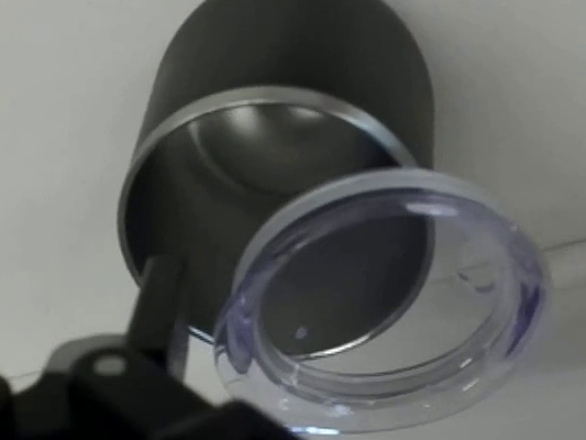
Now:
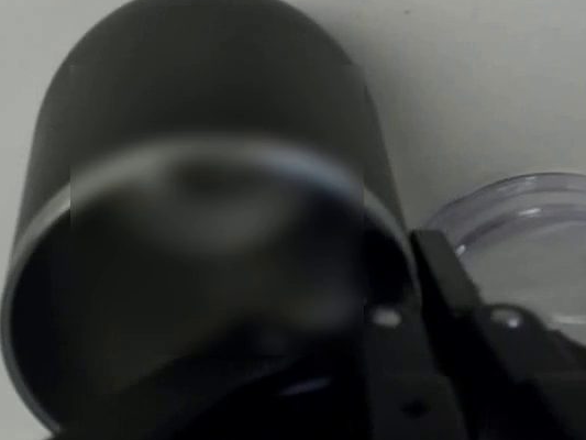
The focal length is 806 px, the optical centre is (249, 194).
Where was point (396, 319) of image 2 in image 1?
on the gripper
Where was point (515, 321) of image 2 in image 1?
on the gripper
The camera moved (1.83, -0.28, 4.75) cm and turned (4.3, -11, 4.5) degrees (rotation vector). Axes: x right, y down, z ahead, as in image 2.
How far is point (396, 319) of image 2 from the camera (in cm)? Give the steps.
In image 1: it moves with the camera, so can't triangulate
Estimated depth ≈ 12.8 cm
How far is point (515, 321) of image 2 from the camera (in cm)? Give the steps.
In image 1: it moves with the camera, so can't triangulate
Estimated depth ≈ 12.6 cm
